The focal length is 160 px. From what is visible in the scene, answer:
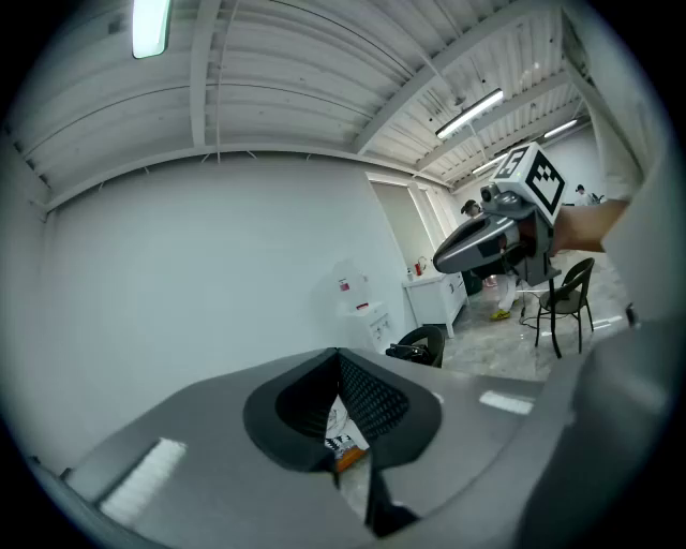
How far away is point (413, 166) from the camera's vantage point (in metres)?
3.097

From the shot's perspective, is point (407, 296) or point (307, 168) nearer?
point (307, 168)

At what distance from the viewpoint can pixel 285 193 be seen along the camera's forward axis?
1537 millimetres

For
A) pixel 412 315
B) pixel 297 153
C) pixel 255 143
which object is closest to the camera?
pixel 255 143

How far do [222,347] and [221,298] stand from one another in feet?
1.221

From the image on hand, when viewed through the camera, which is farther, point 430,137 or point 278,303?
point 430,137

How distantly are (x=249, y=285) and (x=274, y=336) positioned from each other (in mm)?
455

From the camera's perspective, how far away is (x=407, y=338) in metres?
1.155

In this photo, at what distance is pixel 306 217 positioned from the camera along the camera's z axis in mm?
1599

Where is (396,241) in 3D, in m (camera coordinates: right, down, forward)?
(0.784, -0.452, 2.280)

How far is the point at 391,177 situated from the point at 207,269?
3.244 m

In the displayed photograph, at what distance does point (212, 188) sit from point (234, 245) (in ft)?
2.081

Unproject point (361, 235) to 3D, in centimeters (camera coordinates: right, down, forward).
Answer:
(23.4, -45.7, 193.9)

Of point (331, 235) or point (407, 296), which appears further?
point (407, 296)

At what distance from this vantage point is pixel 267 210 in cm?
139.8

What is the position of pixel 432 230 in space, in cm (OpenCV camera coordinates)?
(203.8, -96.7, 332.5)

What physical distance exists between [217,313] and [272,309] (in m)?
0.435

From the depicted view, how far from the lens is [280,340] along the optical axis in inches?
47.52

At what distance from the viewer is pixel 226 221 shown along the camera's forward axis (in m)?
1.187

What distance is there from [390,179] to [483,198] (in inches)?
128.49

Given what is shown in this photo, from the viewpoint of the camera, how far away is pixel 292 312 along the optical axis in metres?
1.312

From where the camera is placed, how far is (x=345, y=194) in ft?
6.482

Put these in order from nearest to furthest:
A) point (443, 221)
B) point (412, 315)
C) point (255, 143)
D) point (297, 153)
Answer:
point (255, 143)
point (297, 153)
point (412, 315)
point (443, 221)
